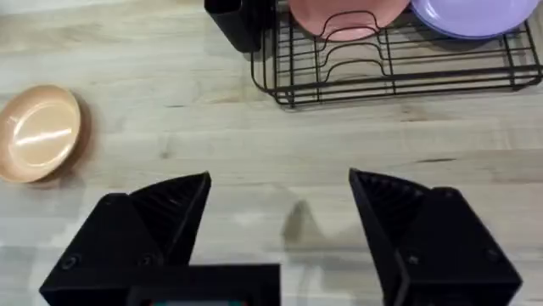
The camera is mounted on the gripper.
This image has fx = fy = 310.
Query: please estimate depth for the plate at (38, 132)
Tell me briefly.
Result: The plate at (38, 132) is at a depth of 55.0 centimetres.
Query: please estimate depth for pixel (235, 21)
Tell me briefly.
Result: Pixel (235, 21) is at a depth of 41.1 centimetres.
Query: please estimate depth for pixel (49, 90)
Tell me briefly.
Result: Pixel (49, 90) is at a depth of 55.6 centimetres.
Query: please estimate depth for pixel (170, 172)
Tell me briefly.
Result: Pixel (170, 172) is at a depth of 49.1 centimetres.
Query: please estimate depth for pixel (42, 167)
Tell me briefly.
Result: Pixel (42, 167) is at a depth of 52.9 centimetres.
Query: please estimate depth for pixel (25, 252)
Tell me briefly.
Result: Pixel (25, 252) is at a depth of 49.6 centimetres.
